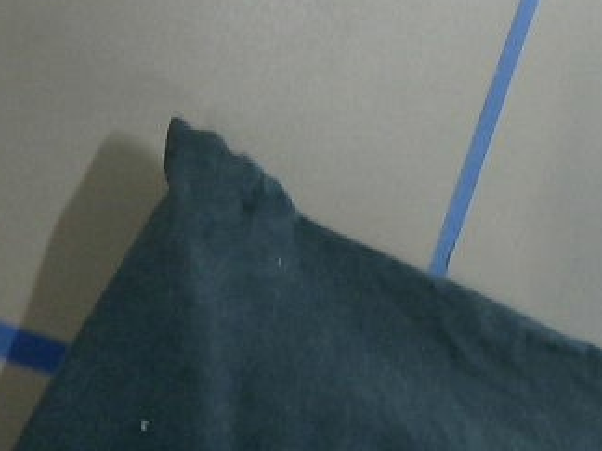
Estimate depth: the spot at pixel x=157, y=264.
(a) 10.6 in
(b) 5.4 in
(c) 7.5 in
a
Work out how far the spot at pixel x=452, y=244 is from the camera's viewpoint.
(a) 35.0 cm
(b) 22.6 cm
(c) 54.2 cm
a
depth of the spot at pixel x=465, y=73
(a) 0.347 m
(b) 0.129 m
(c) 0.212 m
a
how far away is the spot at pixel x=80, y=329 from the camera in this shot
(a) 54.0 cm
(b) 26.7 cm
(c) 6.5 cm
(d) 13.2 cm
b
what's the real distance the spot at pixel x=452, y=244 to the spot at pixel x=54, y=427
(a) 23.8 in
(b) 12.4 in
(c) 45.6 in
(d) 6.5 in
d
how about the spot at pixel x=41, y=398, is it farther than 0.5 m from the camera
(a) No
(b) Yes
a
